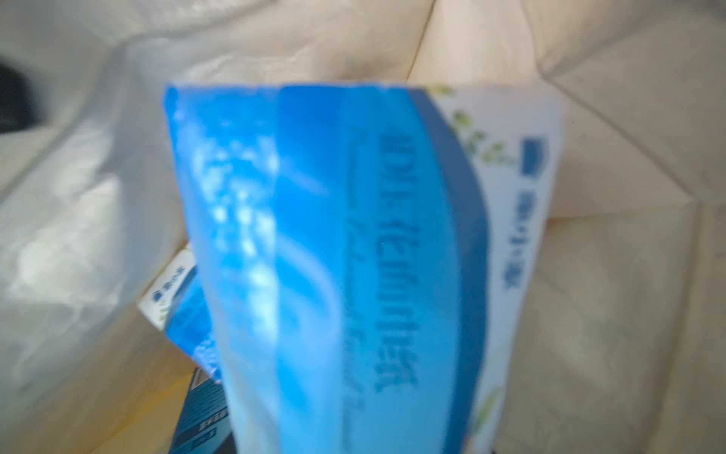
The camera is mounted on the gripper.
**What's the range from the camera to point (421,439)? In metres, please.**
I'd say 0.048 m.

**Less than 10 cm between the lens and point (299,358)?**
yes

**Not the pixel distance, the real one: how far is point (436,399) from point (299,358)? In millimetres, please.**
About 27 mm.

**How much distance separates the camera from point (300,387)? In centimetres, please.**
Looks like 4.9 cm.

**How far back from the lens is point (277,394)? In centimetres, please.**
Around 5.3 cm.

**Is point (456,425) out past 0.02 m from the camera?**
yes

